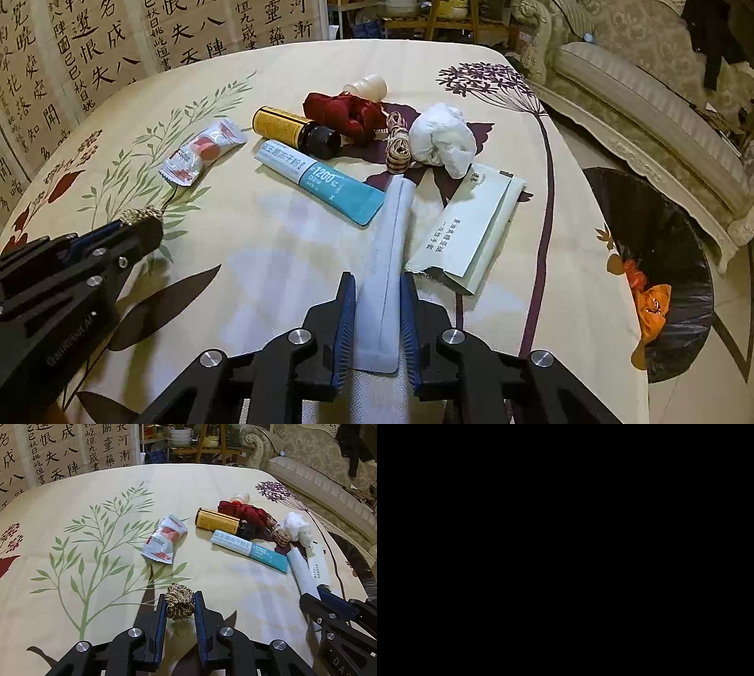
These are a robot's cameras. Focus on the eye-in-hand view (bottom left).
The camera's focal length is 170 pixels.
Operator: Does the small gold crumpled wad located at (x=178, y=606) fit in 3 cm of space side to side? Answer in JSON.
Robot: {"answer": true}
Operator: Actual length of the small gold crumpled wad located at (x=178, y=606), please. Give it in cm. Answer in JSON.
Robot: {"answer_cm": 2.6}
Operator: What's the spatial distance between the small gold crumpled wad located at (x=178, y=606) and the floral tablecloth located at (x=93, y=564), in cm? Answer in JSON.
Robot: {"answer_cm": 11.2}
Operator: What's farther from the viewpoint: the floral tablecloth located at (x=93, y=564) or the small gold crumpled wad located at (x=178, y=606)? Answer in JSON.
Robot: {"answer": "floral tablecloth"}
